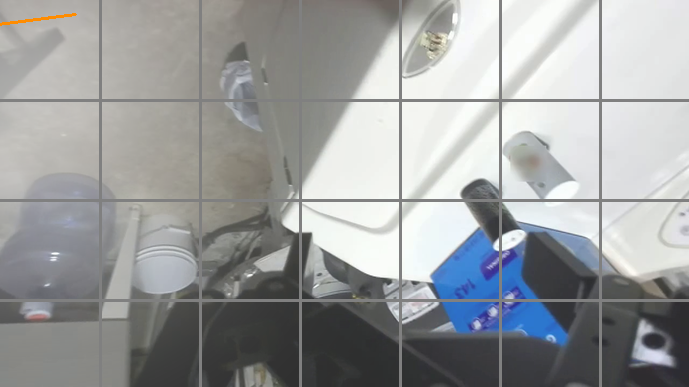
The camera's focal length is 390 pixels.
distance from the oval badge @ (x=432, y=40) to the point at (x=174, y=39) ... 101.6 centimetres
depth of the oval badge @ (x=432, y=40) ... 42.8 centimetres
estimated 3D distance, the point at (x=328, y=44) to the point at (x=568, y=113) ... 33.7 centimetres
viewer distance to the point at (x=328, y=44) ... 58.2 centimetres
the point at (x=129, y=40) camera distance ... 115.3 centimetres
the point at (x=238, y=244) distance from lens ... 178.1 centimetres
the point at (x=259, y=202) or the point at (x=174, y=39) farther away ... The point at (x=259, y=202)
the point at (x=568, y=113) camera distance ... 48.0 centimetres
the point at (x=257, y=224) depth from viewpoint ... 174.1 centimetres
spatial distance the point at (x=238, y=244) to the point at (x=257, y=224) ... 13.8 centimetres
